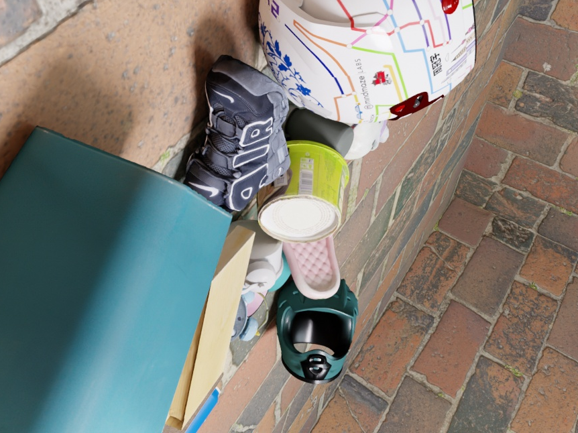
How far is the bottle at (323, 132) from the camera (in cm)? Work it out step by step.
Edge pixels: (285, 121), (353, 140)
Actual size ≈ 10.5 cm
Apparent size = √((353 - 285)² + (140 - 121)²) = 71 px
Focal length ≈ 620 px
Distance from the camera = focal length × actual size / apparent size = 620 × 10.5 / 71 = 91.7 cm
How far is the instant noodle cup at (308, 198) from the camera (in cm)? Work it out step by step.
Edge pixels: (301, 140), (301, 243)
Actual size ≈ 14.9 cm
Apparent size = 243 - 140 = 103 px
Distance from the camera = focal length × actual size / apparent size = 620 × 14.9 / 103 = 89.7 cm
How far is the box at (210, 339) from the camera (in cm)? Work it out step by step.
Edge pixels: (247, 228), (181, 430)
Actual size ≈ 26.7 cm
Apparent size = √((247 - 181)² + (430 - 228)²) = 213 px
Distance from the camera = focal length × actual size / apparent size = 620 × 26.7 / 213 = 77.7 cm
